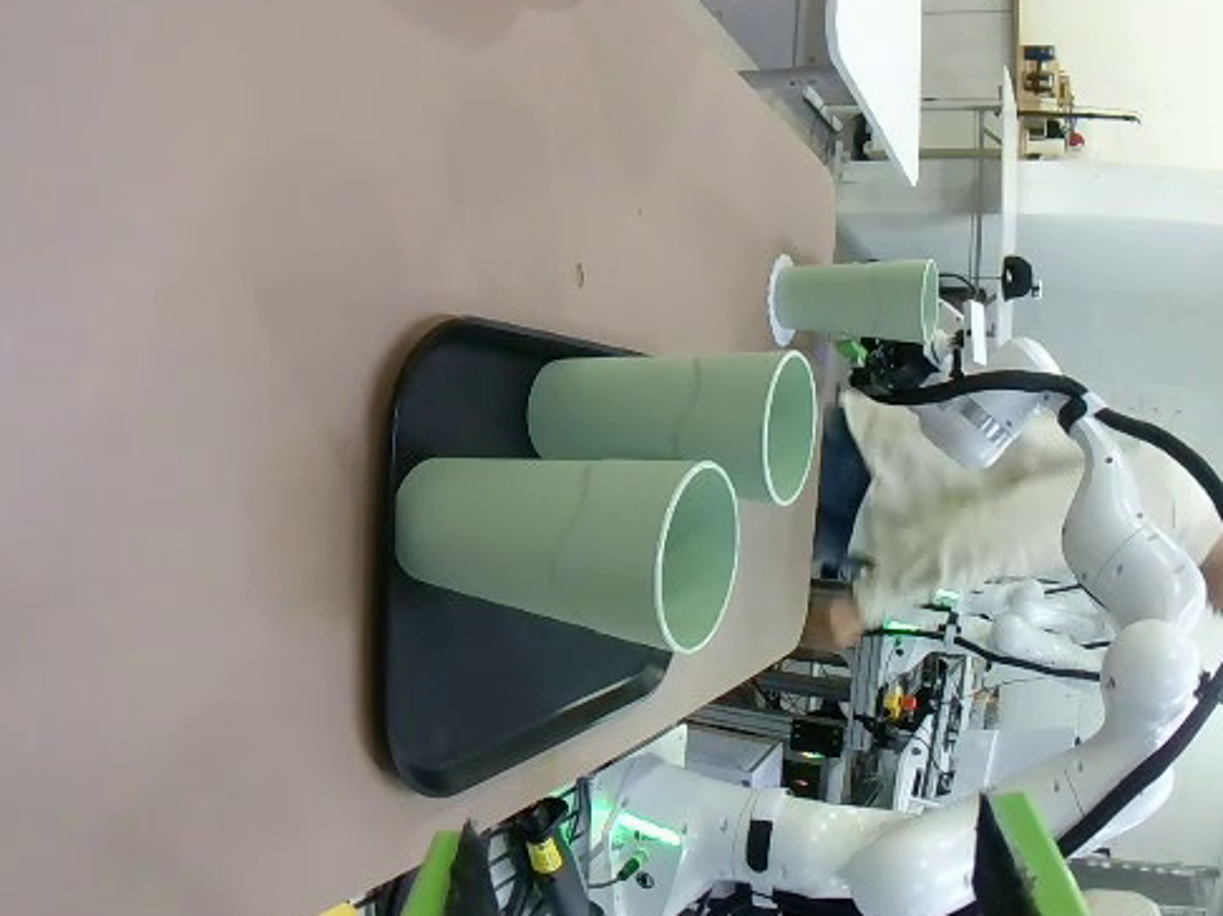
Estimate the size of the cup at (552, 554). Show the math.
Actual span: about 17.0 cm
Endpoints: (395, 552), (735, 558)
Apparent span = sqrt((735 - 395)^2 + (558 - 552)^2) = 340 px
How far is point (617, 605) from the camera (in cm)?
37.7
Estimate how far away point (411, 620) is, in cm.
45.9
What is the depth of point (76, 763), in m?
0.273
